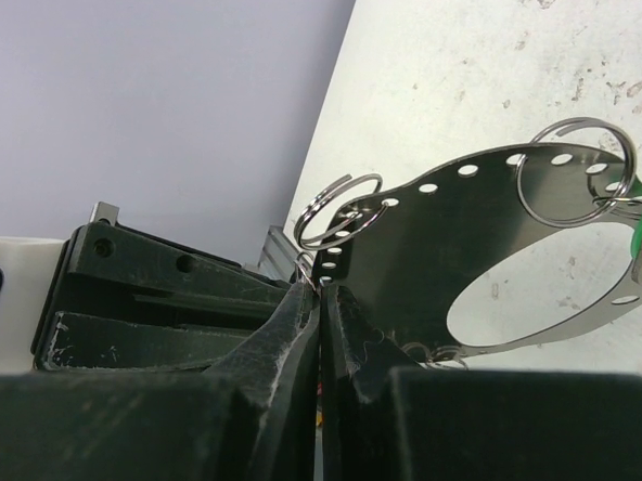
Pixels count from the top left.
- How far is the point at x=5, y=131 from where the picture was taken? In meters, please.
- Roughly 0.593m.
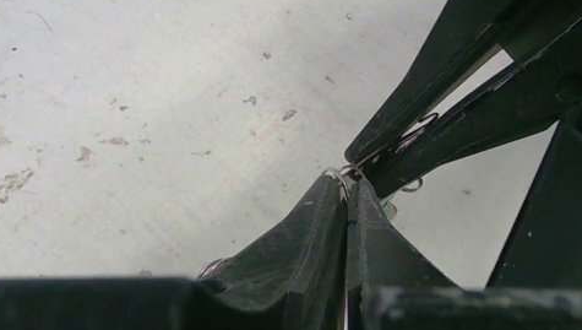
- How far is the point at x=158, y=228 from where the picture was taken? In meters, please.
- Roughly 0.273m.
